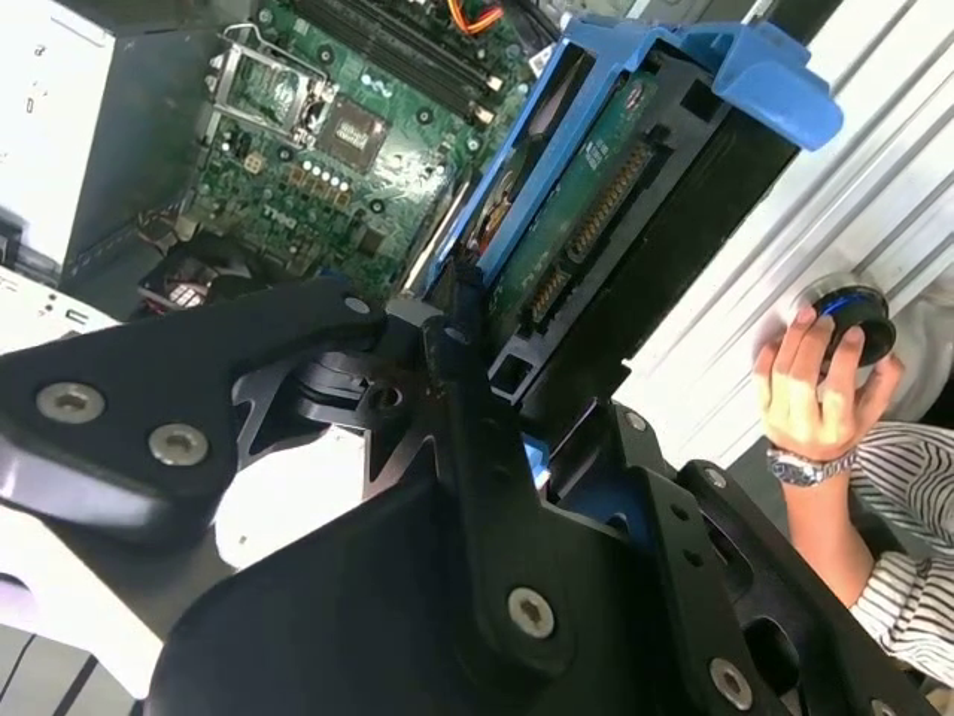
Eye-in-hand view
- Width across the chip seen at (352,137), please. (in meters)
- 0.04 m
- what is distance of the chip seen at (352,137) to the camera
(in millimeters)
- Close to 417 mm.
